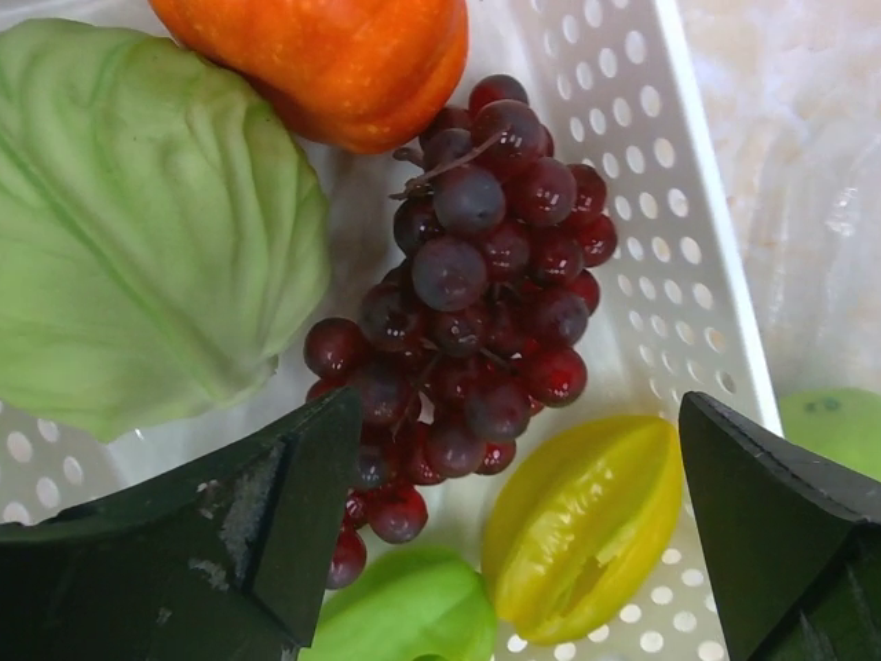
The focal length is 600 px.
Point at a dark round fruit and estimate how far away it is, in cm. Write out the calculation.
Position in the image: (450, 278)
Opposite edges: (412, 274), (486, 274)
Size in the image = 486 − 412 = 74 px
Actual size ≈ 2.0 cm
Depth = focal length × actual size / size in the image = 600 × 2.0 / 74 = 16.2 cm
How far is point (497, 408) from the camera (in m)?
0.17
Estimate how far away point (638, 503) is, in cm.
21.0
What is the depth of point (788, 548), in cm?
8.8
